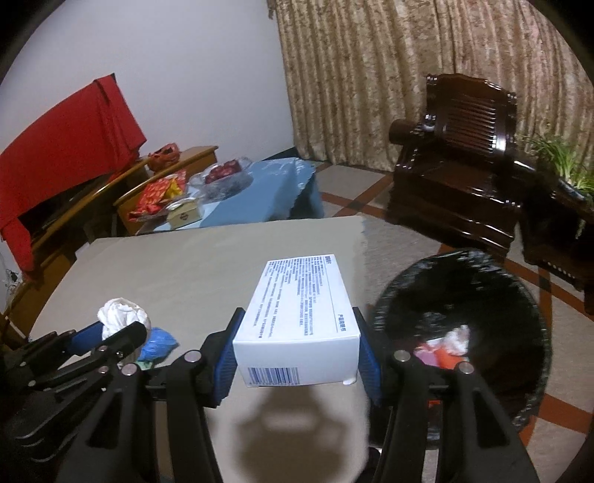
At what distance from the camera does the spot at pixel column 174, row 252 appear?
0.590m
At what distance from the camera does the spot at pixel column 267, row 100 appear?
2.012m
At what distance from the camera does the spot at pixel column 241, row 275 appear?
0.470m
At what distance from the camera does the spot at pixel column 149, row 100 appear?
1.211m
